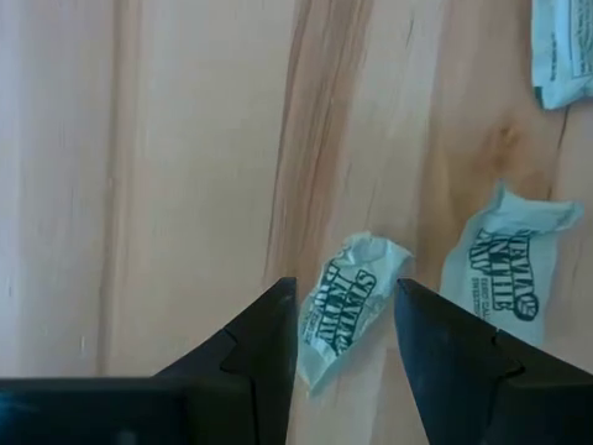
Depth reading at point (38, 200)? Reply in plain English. Looking through the camera, point (38, 200) is about 0.137 metres away.
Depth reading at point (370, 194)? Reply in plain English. Looking through the camera, point (370, 194) is about 0.124 metres away.
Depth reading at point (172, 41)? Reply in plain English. Looking through the camera, point (172, 41) is about 0.123 metres away.
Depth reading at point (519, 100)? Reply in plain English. Looking through the camera, point (519, 100) is about 0.115 metres away.
